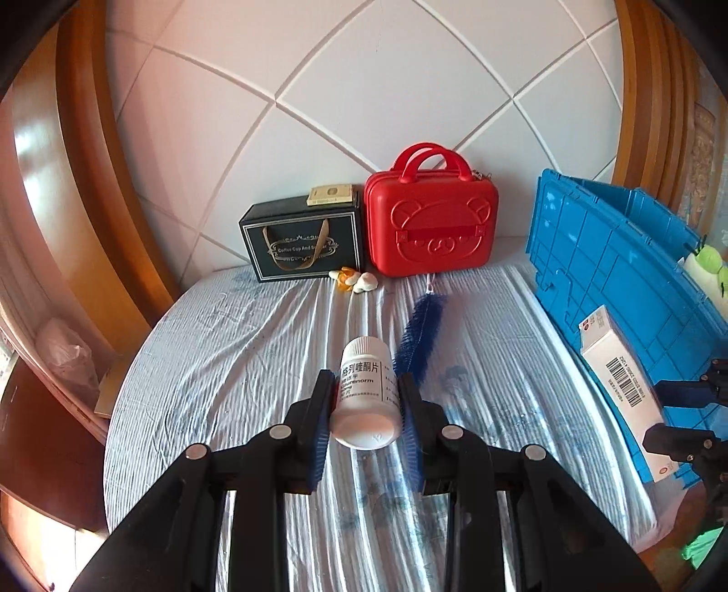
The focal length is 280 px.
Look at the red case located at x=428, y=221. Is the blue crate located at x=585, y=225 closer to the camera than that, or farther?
Closer.
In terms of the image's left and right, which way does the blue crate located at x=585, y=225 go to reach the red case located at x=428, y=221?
Left.
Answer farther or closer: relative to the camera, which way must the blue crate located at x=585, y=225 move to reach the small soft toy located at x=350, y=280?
Farther.
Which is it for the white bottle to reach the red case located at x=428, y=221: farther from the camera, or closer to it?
Farther.
